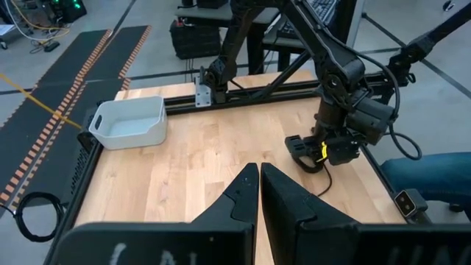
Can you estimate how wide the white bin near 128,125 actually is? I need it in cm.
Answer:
20.7 centimeters
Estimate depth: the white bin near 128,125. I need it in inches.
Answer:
29.2 inches
